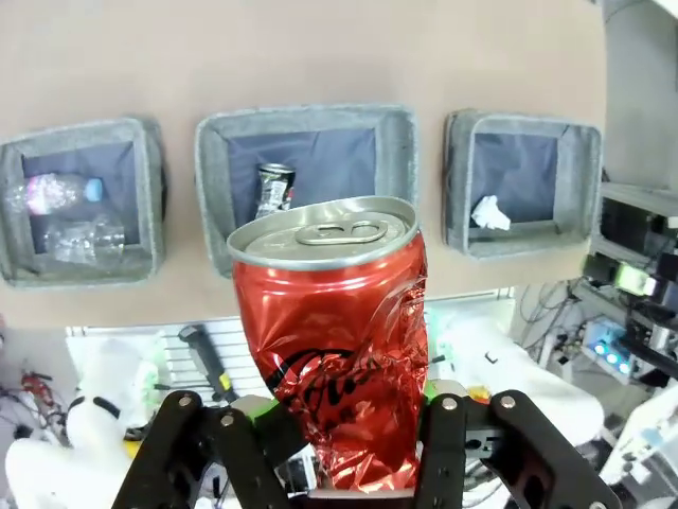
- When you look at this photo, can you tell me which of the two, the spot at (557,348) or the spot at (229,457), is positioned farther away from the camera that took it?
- The spot at (557,348).
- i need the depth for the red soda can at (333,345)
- 0.094 m.
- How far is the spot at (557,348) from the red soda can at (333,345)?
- 2.422 m.
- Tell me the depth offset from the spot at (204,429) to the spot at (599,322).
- 2.001 m.
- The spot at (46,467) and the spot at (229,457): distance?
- 0.573 m.
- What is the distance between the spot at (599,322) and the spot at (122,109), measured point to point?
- 2.654 m.
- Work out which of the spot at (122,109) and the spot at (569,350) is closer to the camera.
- The spot at (122,109).
